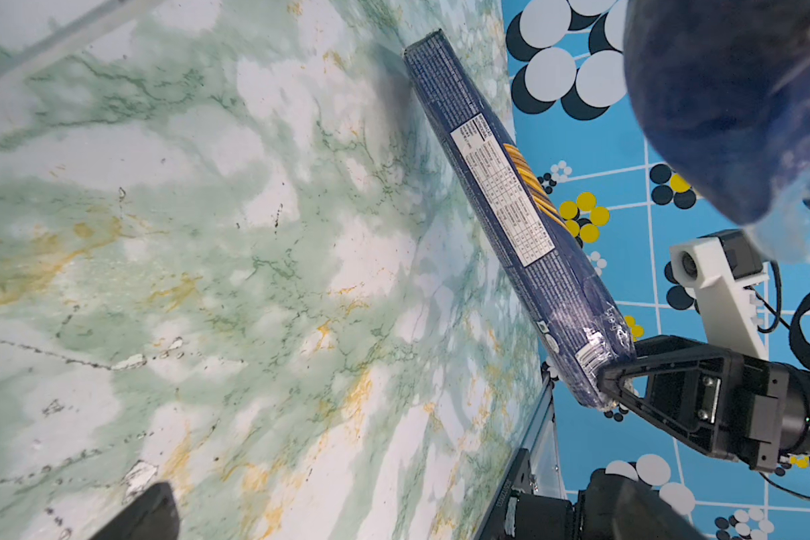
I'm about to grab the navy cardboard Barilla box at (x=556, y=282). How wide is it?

Around 48 mm.

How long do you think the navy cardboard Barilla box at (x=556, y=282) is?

Around 246 mm.

